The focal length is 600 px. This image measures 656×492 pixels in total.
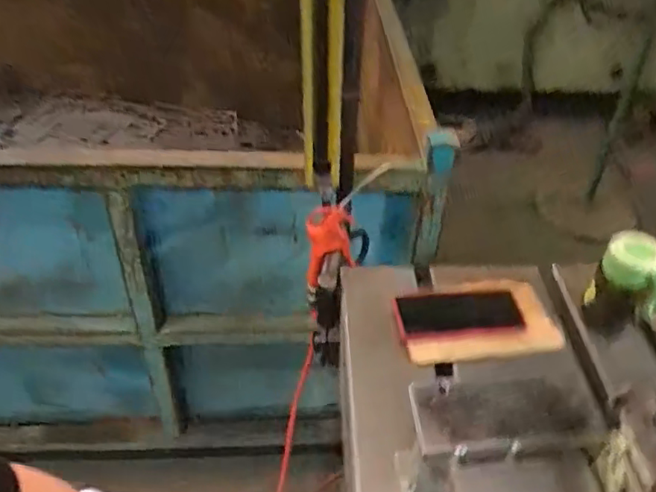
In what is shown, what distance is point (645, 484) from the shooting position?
1.563ft

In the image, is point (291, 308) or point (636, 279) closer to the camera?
point (636, 279)

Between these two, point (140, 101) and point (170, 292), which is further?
point (140, 101)

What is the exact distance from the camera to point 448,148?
101.0 cm

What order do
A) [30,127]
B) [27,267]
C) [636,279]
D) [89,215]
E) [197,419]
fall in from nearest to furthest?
[636,279] → [89,215] → [27,267] → [197,419] → [30,127]

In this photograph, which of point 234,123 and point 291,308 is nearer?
point 291,308

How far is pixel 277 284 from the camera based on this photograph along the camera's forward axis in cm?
128.4

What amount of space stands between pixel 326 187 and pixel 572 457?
0.541m

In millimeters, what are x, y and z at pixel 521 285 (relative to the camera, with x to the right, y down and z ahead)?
(268, 54, 828)

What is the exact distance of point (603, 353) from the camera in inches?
31.10

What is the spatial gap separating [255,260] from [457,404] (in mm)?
762

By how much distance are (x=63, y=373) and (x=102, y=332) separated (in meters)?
0.214

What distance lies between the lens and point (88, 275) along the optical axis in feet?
4.086

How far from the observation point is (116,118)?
197.0cm

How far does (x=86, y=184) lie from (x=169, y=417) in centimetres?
73.3

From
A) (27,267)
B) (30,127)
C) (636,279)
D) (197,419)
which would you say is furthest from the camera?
(30,127)

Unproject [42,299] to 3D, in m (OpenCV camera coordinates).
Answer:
(-0.623, 0.116, 1.305)

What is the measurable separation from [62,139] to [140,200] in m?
1.016

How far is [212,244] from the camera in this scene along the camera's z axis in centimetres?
121.9

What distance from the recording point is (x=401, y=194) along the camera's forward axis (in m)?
1.064

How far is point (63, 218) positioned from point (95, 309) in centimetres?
23.3

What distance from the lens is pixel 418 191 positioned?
1049mm

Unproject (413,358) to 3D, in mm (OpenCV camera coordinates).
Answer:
(104, 137, 728)
